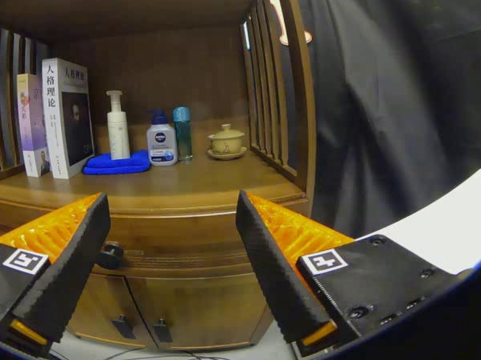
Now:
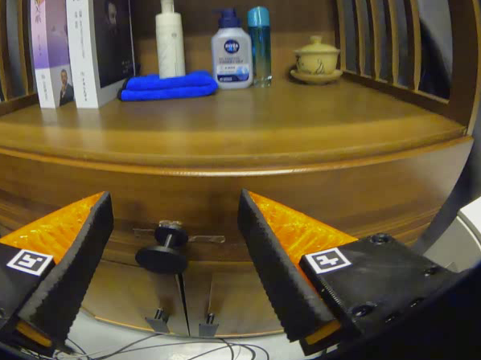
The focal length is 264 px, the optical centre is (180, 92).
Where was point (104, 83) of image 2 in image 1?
[72, 163]
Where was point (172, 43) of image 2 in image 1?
[119, 134]
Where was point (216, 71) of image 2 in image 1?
[150, 154]
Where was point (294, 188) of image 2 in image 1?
[174, 228]
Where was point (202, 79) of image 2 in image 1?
[139, 161]
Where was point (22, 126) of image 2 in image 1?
[16, 188]
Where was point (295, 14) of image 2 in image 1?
[215, 103]
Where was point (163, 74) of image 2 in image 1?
[113, 155]
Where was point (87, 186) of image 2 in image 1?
hidden
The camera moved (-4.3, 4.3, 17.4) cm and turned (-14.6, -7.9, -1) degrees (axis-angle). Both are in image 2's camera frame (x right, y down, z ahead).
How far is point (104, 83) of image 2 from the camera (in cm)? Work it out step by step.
Same point in image 1: (72, 163)
Lens distortion: too large to triangulate
Depth by eye: about 35.1 cm
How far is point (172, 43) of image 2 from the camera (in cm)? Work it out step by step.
Same point in image 1: (119, 134)
Lens distortion: too large to triangulate
Depth by eye: about 41.2 cm
